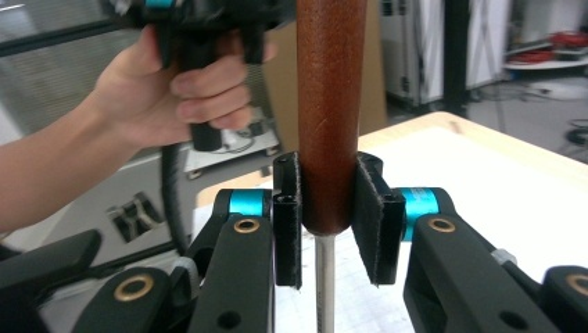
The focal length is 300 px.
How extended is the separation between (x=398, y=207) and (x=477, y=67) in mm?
2619

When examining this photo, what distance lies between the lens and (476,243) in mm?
61

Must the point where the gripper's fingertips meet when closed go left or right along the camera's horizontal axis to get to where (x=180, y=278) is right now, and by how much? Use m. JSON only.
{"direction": "left", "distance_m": 0.032}

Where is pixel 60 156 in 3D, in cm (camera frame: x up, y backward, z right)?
(0.9, -27.1, -21.1)

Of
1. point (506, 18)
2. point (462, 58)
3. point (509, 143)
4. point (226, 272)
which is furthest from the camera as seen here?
point (506, 18)

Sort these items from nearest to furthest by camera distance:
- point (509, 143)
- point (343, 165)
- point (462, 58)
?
point (343, 165) < point (509, 143) < point (462, 58)

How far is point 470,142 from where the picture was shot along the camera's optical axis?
0.536 m

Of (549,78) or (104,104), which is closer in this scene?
(104,104)

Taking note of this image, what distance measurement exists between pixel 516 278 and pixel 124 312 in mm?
73

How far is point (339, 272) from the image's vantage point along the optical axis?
0.354 metres

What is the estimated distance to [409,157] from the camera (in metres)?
0.540

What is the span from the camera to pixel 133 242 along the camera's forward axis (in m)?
1.642

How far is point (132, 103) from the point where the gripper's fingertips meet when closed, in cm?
19.1

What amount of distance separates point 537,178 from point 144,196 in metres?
1.758

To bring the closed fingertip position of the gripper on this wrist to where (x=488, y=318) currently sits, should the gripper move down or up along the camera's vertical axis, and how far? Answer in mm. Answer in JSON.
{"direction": "down", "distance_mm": 16}

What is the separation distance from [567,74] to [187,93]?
123.93 inches

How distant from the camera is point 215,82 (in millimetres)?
213

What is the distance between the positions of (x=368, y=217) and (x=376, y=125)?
2.121 metres

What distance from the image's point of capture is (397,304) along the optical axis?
30.2 centimetres

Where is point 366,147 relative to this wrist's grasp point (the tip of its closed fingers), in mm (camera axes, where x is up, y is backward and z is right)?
(44, -515, 143)

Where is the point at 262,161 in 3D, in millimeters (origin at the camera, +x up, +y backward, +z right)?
(31, -2119, -218)

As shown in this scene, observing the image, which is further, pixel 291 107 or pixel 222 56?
pixel 291 107

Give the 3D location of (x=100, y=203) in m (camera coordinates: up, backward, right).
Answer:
(-0.272, -2.187, -1.412)

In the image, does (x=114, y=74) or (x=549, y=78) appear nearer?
(x=114, y=74)

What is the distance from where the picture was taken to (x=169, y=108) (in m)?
0.251

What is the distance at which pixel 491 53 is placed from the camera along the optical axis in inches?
87.13

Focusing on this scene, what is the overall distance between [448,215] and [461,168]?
18.30 inches
